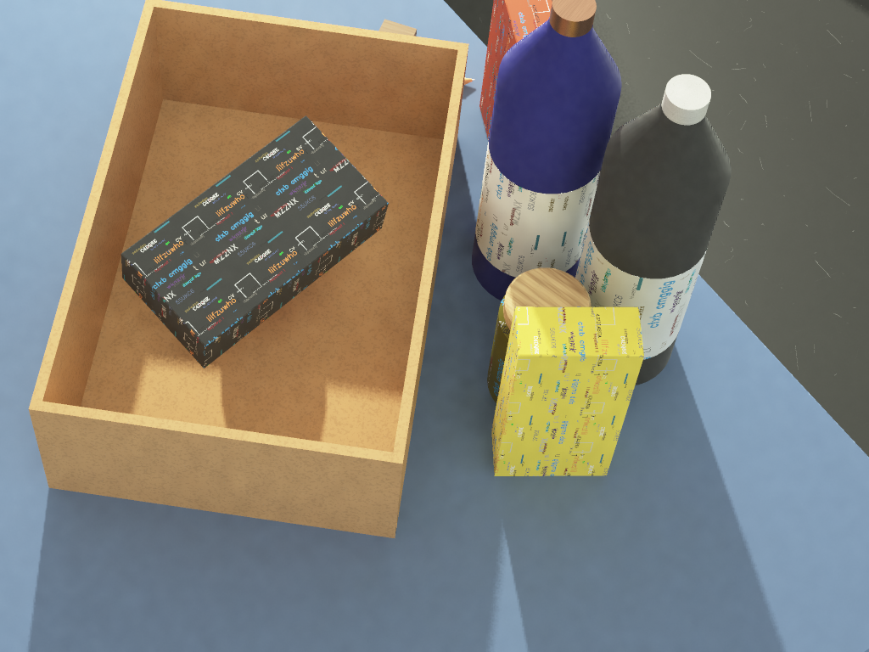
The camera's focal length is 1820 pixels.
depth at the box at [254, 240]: 1.33 meters
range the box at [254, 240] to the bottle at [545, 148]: 0.22 meters
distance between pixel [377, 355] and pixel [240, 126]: 0.25 meters
